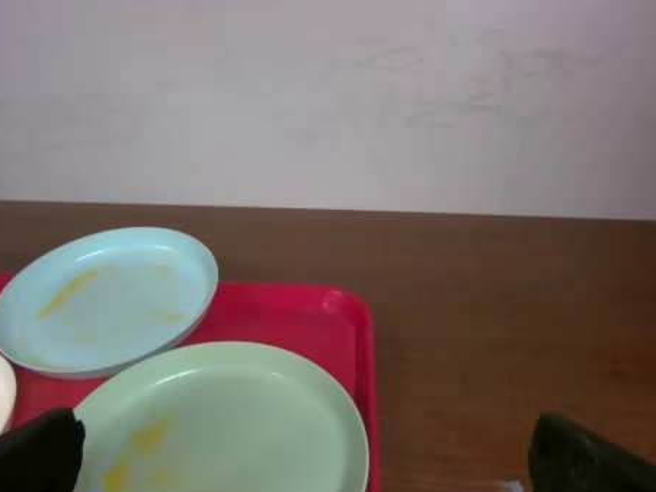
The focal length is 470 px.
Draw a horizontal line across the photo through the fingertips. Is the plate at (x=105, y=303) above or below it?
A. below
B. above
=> B. above
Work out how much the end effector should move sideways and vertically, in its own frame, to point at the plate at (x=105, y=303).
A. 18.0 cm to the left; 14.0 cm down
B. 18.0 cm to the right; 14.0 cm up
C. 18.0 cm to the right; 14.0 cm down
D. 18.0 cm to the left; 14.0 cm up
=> A. 18.0 cm to the left; 14.0 cm down
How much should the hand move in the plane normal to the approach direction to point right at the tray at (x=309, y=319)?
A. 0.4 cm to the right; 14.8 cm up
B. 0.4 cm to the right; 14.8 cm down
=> B. 0.4 cm to the right; 14.8 cm down
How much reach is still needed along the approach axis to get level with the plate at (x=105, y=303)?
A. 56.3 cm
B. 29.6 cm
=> B. 29.6 cm
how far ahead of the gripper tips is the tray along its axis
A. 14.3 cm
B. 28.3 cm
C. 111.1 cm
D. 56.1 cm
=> B. 28.3 cm
